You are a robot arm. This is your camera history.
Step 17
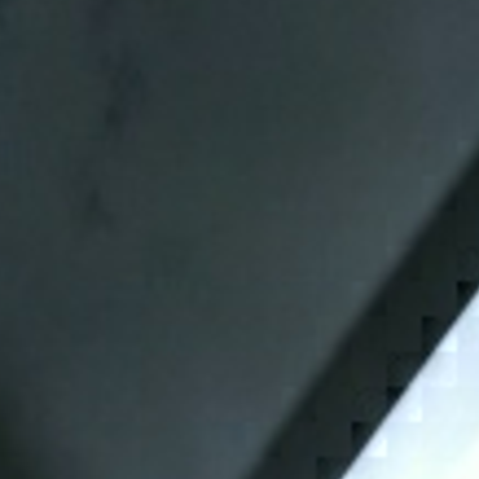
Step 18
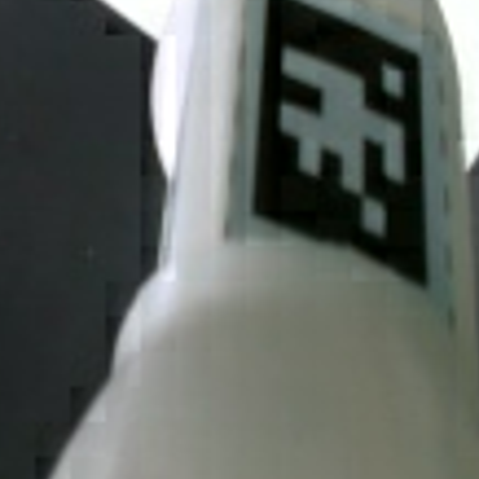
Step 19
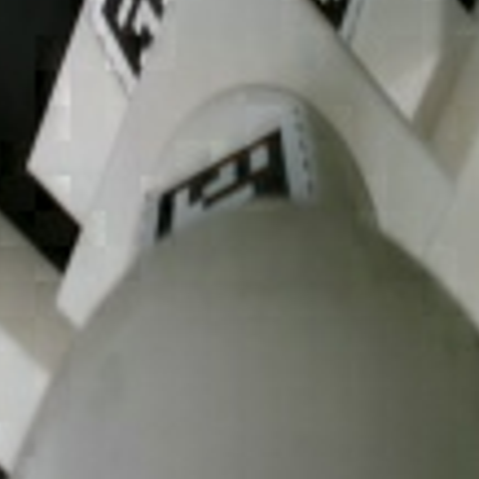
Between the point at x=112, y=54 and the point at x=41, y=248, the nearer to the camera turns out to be the point at x=112, y=54.
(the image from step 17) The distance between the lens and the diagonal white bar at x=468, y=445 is 16.8 cm.
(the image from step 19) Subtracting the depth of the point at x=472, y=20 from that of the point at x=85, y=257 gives -4.5 cm.
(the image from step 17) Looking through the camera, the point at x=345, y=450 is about 19.9 cm away.
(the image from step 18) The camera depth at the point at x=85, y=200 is 27.2 cm.
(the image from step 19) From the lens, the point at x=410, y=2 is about 17.3 cm away.
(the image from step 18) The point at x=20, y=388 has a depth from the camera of 32.6 cm.
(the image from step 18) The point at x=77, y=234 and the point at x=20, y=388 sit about 7.2 cm from each other.
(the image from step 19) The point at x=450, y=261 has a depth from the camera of 17.0 cm.
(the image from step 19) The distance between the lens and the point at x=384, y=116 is 12.9 cm.
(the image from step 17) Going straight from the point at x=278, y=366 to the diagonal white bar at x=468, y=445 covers 5.1 cm.
